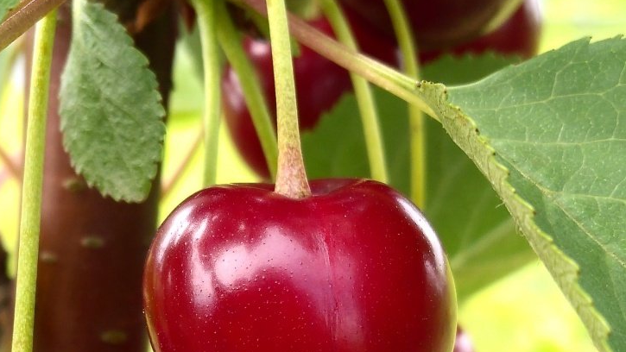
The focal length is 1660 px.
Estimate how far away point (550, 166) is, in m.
0.12
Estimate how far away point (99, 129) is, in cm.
14.0
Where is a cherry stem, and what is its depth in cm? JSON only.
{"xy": [29, 246], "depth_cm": 13.5}
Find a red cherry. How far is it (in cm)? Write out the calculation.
Pixel: (300, 317)
Endpoints: (144, 283), (450, 348)
Size in the image = √((450 - 144)² + (348 - 283)²) = 313 px
True size ≈ 2.3 cm
Distance = focal length · true size / size in the image = 1660 · 2.3 / 313 = 12.2 cm
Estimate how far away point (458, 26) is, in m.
0.18
